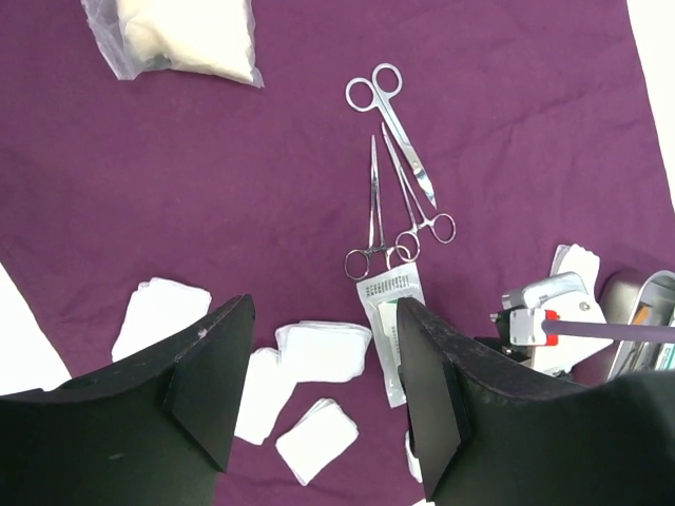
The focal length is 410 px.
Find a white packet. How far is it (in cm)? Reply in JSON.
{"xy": [188, 36], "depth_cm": 28.4}
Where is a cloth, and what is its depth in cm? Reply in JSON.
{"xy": [216, 185], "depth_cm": 33.1}
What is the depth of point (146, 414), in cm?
6.8
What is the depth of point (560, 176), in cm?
41.2
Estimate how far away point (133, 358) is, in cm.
9.0
